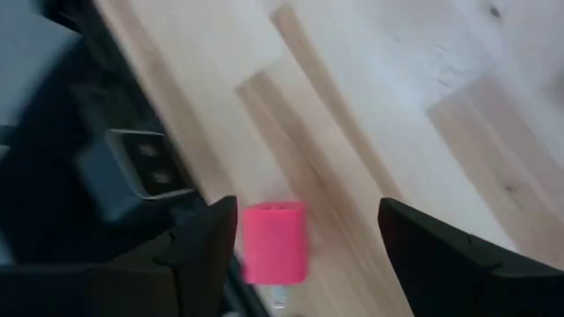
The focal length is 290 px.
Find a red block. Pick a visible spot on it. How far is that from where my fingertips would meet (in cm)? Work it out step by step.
Where the fingertips would meet: pixel (310, 208), depth ≈ 10.9 cm
Red block: pixel (275, 240), depth ≈ 13.8 cm
Forward = object depth - fingertip depth = 13.8 - 10.9 = 2.9 cm
Right of the fingertips ≈ -1.4 cm
Down from the fingertips ≈ 2.0 cm
Total distance = √(forward² + right² + down²) = √(2.9² + (-1.4)² + 2.0²) = 3.8 cm
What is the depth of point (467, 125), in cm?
14.7
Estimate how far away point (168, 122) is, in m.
0.185
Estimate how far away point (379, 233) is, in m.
0.158
